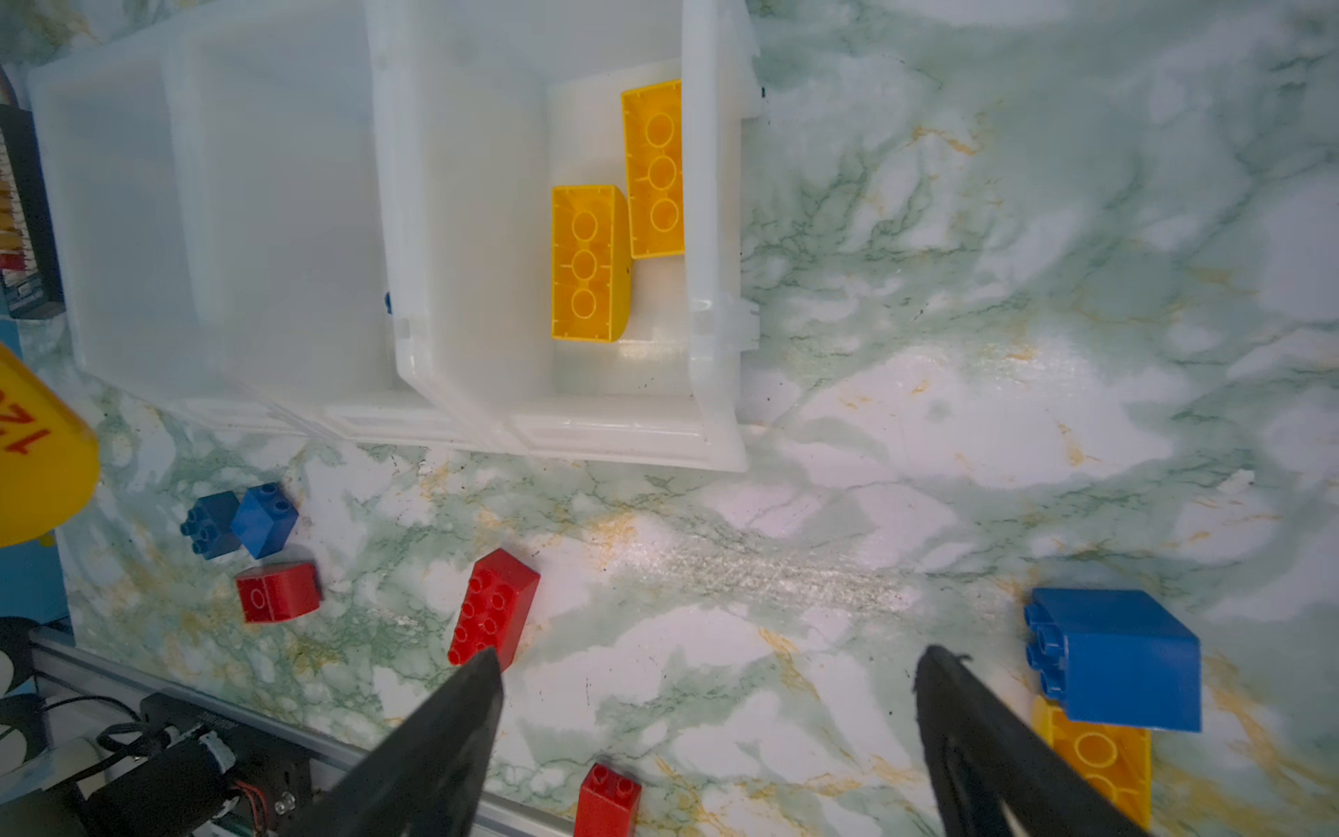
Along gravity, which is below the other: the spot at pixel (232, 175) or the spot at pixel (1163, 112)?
The spot at pixel (1163, 112) is lower.

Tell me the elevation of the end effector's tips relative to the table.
The tips are 13.4cm up.

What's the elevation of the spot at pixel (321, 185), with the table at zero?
It's 3.5cm up.

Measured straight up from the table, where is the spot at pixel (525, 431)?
It's 4.4cm up.

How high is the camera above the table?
The camera is at 21.6cm.

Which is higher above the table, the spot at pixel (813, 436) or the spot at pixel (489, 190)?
The spot at pixel (489, 190) is higher.

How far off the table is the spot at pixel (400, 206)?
It's 8.0cm up.

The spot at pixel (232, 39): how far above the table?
It's 7.6cm up.

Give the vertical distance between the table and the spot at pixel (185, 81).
It's 8.0cm up.

